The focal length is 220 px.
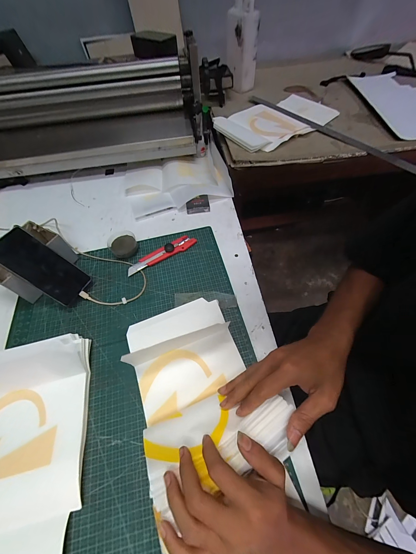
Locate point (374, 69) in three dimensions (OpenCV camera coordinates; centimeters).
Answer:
(61.9, -77.3, 83.2)

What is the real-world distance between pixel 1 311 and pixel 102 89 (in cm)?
69.0

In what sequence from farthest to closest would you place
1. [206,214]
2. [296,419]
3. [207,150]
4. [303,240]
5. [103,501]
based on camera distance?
[303,240], [207,150], [206,214], [103,501], [296,419]

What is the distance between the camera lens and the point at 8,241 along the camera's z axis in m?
0.418

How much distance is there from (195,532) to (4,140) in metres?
1.037

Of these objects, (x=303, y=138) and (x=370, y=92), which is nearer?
(x=303, y=138)

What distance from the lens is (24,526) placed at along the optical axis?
286 mm

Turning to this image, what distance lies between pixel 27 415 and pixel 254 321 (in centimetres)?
39.8

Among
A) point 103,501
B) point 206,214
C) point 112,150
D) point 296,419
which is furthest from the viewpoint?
point 112,150

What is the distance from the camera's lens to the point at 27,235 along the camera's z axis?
435 mm

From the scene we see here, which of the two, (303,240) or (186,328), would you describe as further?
(303,240)

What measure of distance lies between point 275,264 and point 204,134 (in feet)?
2.665

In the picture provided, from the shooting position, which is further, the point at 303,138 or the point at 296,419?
the point at 303,138

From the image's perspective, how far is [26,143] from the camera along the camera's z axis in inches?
27.41

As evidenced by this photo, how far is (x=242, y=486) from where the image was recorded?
0.215m

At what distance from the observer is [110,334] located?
0.428 meters

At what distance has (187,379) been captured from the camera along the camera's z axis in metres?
0.372

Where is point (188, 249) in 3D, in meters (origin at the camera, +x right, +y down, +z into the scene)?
(-0.046, -0.065, 0.528)

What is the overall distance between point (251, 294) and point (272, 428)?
0.244 m

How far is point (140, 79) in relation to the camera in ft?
2.153

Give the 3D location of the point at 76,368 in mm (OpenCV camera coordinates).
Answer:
(-220, 154, 376)

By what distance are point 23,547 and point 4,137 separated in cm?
98.0

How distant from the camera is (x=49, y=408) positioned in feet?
1.162
